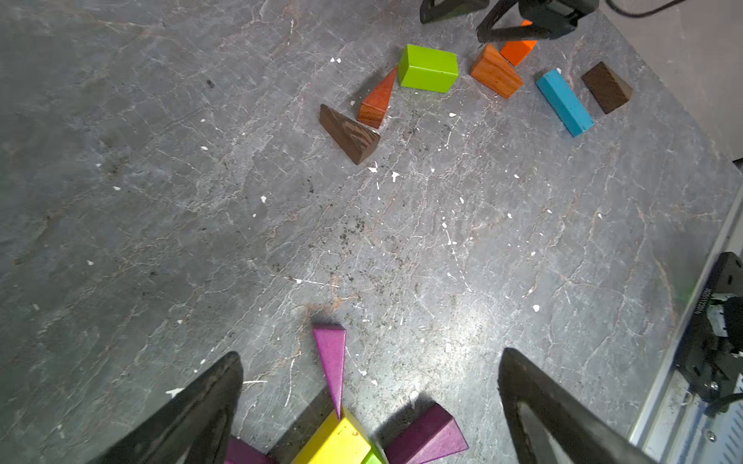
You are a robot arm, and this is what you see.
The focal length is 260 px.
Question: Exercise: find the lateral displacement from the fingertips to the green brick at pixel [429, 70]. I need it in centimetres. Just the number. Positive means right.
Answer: 6.4

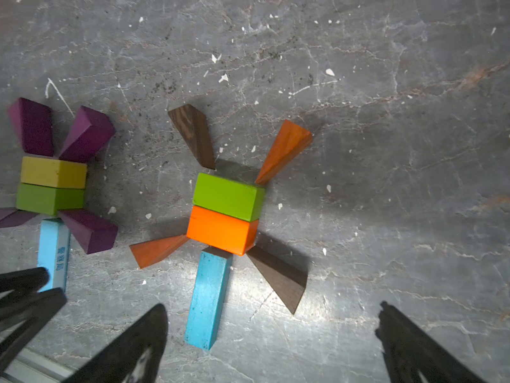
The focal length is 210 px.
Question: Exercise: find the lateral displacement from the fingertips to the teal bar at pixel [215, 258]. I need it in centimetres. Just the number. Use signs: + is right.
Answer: -6.3

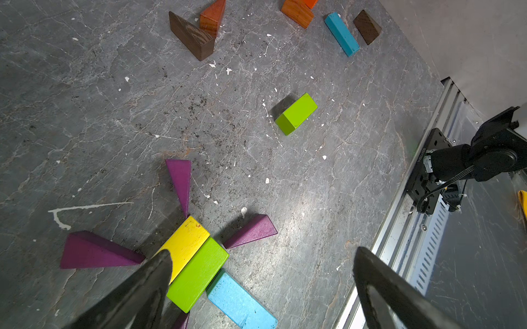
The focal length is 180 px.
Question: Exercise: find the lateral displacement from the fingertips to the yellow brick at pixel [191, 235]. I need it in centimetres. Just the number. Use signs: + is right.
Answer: -7.4

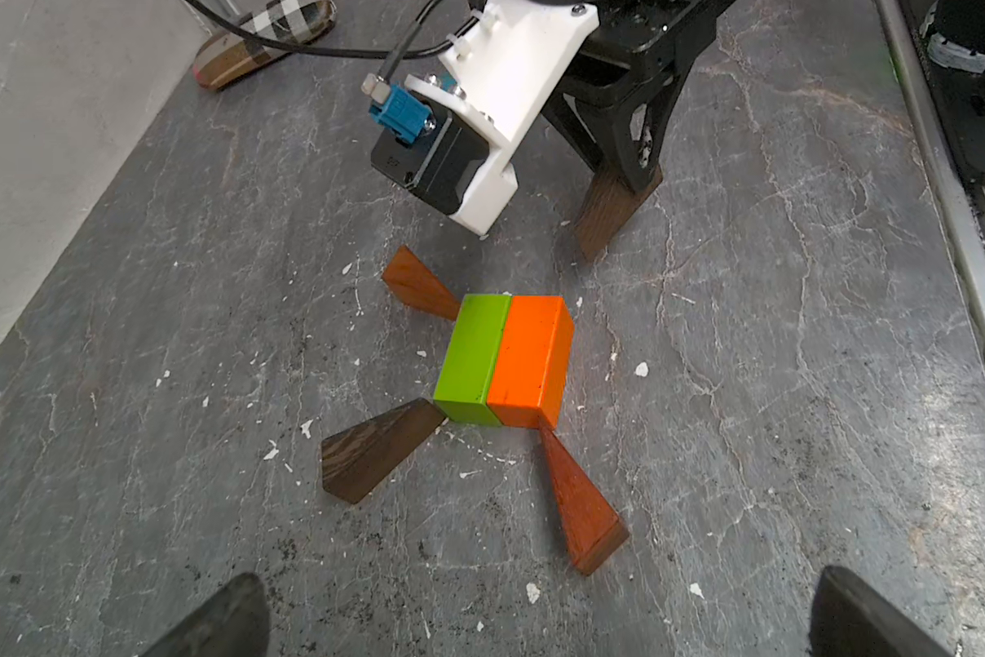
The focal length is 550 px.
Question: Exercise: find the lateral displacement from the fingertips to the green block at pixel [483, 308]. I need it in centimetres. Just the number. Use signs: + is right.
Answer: -3.0

